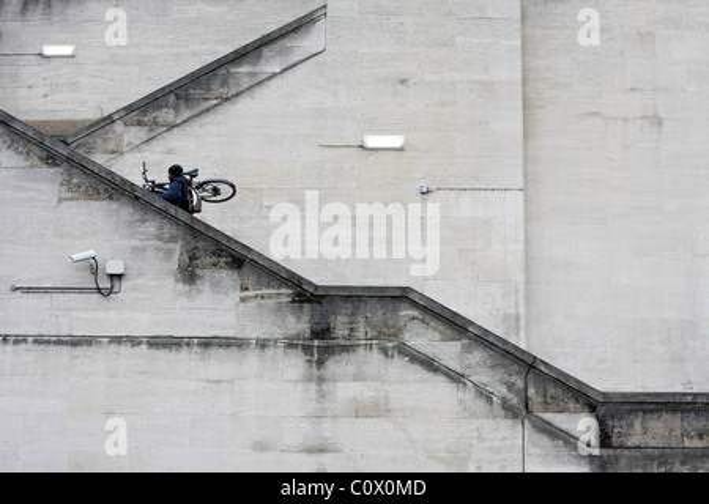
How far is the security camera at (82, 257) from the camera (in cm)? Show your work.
Opposite edges: (69, 259), (96, 253)
True size ~ 34.8 cm
Apparent size = sqrt((96 - 69)**2 + (259 - 253)**2) = 28 px
Focal length ~ 1460 px
Distance from the camera = focal length * true size / apparent size = 1460 * 34.8 / 28 = 1814.6 cm
